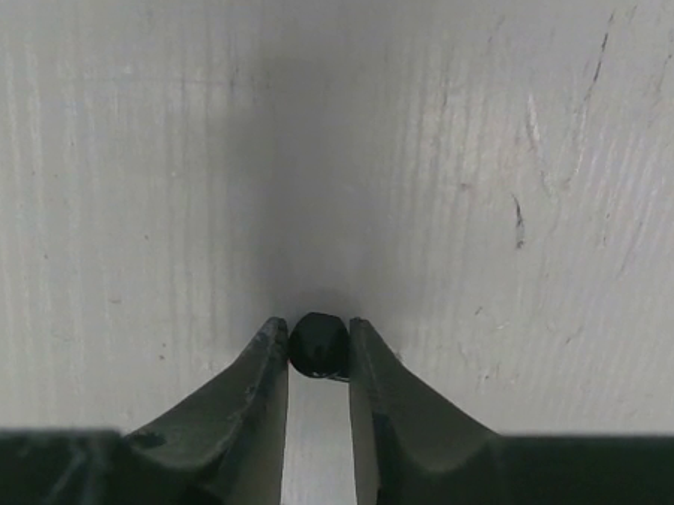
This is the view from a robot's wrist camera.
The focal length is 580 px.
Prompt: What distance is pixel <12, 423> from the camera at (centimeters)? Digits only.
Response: 16.1

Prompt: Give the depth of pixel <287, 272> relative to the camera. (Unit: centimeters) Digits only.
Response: 14.7

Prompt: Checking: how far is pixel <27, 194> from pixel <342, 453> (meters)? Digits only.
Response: 0.109

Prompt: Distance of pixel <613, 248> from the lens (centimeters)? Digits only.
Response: 14.8

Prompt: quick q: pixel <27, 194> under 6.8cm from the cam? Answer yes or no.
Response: No.

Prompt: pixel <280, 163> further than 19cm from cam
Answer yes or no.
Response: No.

